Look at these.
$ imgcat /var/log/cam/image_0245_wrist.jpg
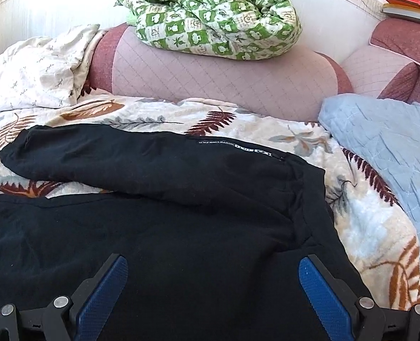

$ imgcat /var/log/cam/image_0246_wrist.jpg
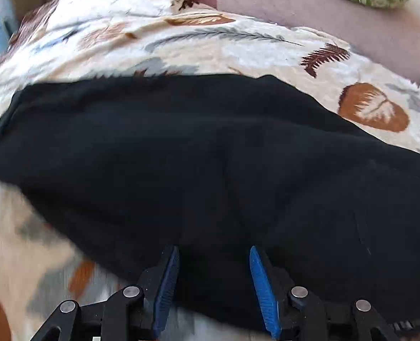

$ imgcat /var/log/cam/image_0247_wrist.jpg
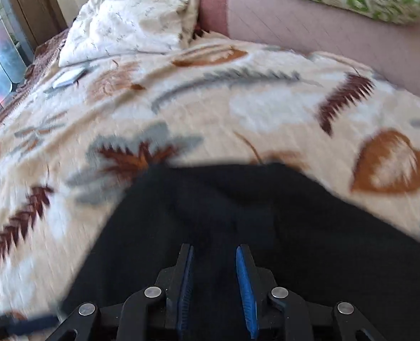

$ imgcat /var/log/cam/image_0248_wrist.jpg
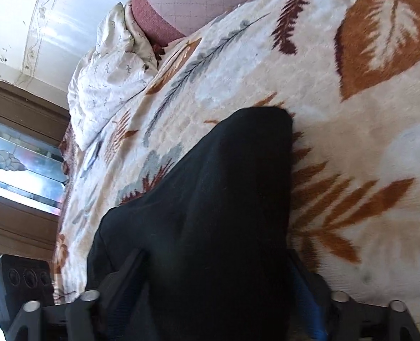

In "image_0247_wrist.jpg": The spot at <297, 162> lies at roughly 22.2 centimetres from the camera.
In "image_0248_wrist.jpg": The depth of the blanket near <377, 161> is 9.7 centimetres.
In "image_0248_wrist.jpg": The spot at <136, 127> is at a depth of 37.3 centimetres.
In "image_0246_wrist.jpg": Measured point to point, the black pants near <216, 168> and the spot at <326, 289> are 10.1 centimetres apart.
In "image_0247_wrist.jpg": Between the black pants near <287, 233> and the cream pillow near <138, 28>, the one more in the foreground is the black pants.
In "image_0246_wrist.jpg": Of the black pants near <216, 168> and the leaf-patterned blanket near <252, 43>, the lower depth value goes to the black pants.
